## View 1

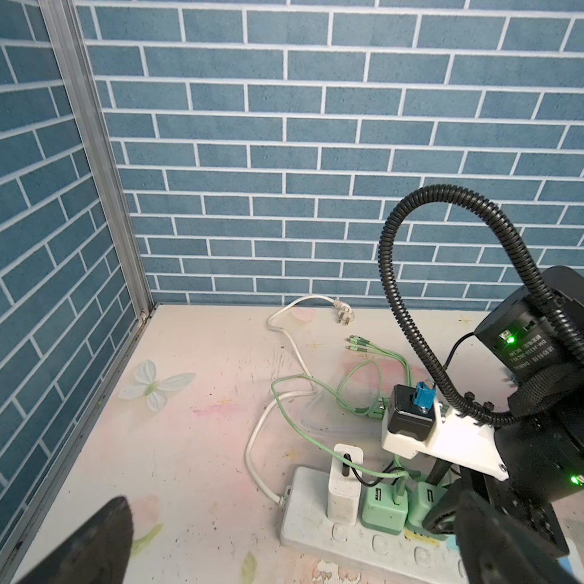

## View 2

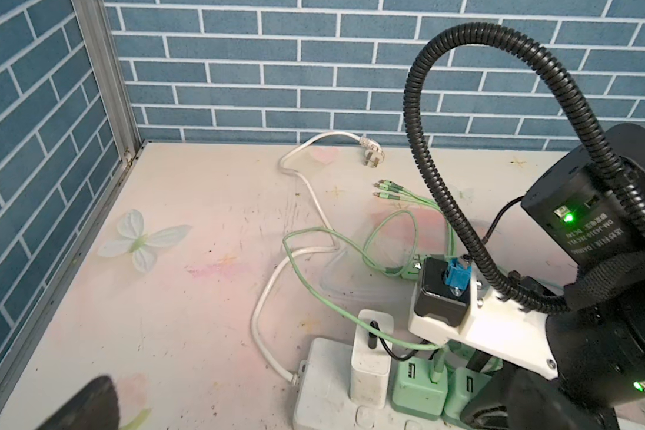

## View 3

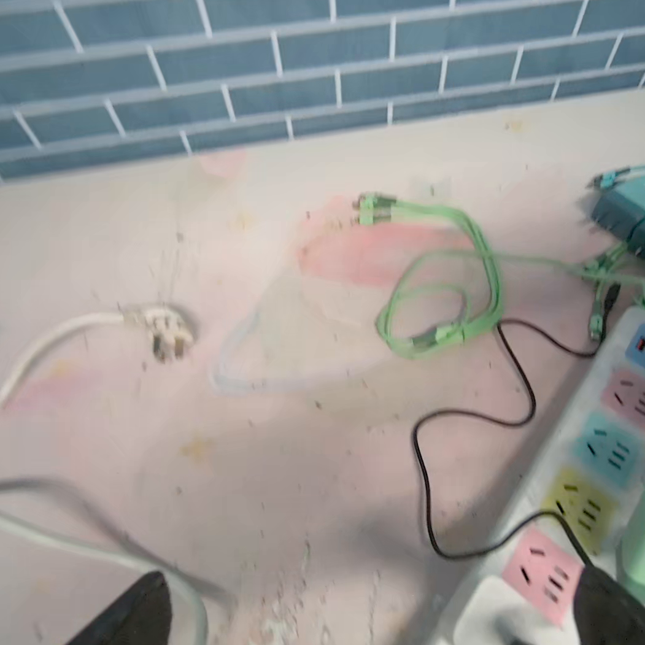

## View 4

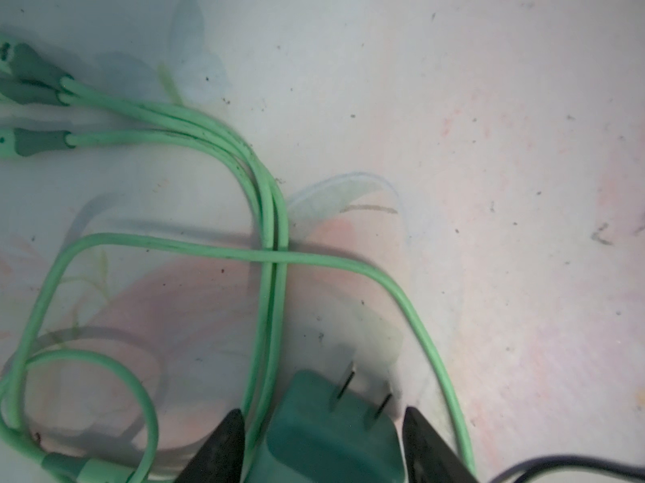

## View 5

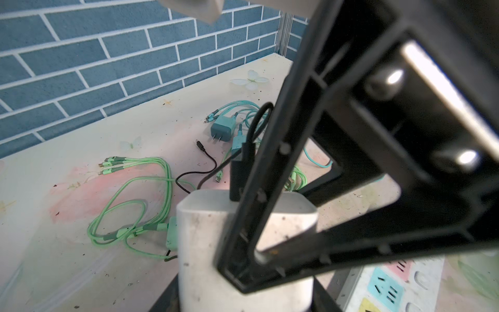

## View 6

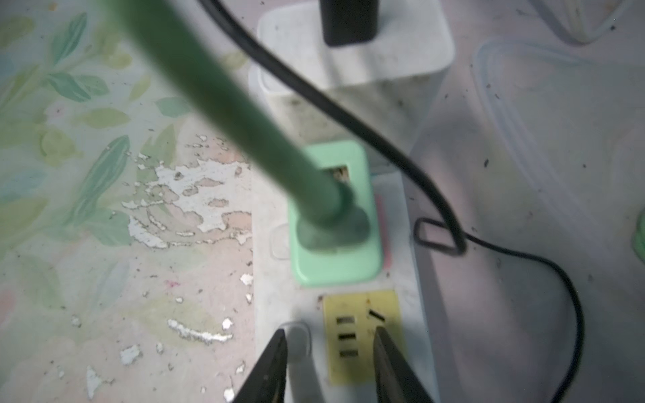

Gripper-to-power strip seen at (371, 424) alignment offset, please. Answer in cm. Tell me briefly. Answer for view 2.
5.8 cm right and 26.5 cm down.

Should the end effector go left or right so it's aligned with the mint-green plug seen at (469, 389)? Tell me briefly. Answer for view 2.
Right, as far as I can tell.

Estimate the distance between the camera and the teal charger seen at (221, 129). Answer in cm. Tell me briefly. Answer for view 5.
Around 36.1 cm.

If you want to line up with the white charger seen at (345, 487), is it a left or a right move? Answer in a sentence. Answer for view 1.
I'd say right.

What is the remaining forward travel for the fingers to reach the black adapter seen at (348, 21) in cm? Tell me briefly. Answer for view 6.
1.2 cm from the fingertips.

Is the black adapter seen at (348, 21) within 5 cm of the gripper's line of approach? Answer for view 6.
nope

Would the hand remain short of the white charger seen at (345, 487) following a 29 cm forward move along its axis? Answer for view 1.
nope

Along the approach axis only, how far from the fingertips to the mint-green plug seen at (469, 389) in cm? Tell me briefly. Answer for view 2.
14.7 cm ahead.

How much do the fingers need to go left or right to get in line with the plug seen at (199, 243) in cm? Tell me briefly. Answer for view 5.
Around 1.5 cm left.

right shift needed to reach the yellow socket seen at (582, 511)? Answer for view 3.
yep

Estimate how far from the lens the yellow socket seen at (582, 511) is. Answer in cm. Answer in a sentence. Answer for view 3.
That's 23.7 cm.

